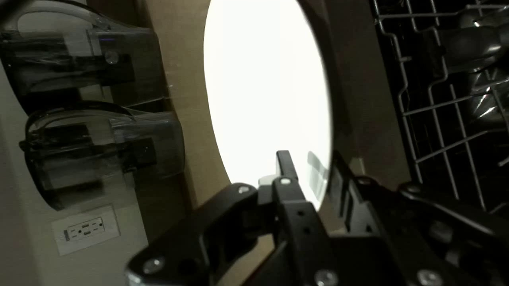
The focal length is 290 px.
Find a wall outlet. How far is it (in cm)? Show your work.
Position in the image: (85, 230)
Edges: (80, 213), (91, 246)
Size in the image = √((91 - 80)² + (246 - 213)²) = 35 px
Physical size ≈ 7.9 cm
Distance = focal length · physical size / size in the image = 290 · 7.9 / 35 = 65.5 cm
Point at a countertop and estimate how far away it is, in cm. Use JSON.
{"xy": [183, 72], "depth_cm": 48.8}
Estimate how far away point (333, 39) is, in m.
0.179
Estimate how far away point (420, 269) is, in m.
0.071
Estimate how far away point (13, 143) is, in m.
0.618
